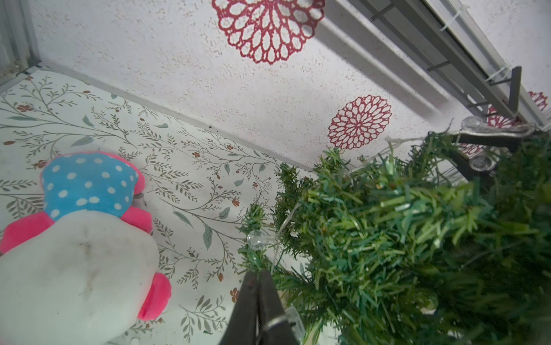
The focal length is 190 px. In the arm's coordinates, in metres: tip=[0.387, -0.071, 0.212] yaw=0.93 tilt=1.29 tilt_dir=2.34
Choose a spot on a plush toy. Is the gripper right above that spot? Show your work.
Plush toy: at (80, 254)
Spot straight below the gripper: (262, 279)
Offset right in the image ≈ -0.109 m
Offset up in the image ≈ 0.039 m
Image right, in the arm's axes = (cos(yaw), sin(yaw)) = (cos(0.93), sin(0.93)) = (0.598, 0.802)
Image up, in the arm's axes = (-sin(yaw), cos(yaw)) = (-0.802, 0.598)
Move = offset right × image right + offset up × image up = -0.109 × (0.598, 0.802) + 0.039 × (-0.802, 0.598) = (-0.096, -0.064) m
New position = tip + move = (0.387, -0.071) + (-0.096, -0.064) = (0.291, -0.135) m
Distance to move = √((-0.096)² + (-0.064)²) = 0.115 m
Lined up (within 0.02 m)? 0.115 ≥ 0.02, so no
